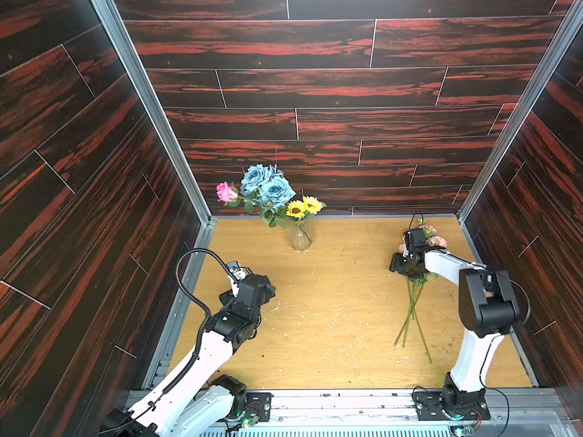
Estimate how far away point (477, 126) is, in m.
0.92
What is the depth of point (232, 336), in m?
0.54
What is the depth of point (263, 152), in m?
0.99
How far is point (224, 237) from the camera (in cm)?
116.1
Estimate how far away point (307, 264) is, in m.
1.06
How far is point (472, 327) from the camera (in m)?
0.54
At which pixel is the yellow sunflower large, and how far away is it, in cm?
(295, 208), 97.4 cm
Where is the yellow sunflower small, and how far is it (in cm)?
(312, 204), 96.0 cm
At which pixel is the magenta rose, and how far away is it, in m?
(225, 193), 0.744 m
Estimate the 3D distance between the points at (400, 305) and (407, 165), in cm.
53.0
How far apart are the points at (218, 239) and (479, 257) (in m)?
1.12
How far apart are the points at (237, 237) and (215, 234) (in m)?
0.11
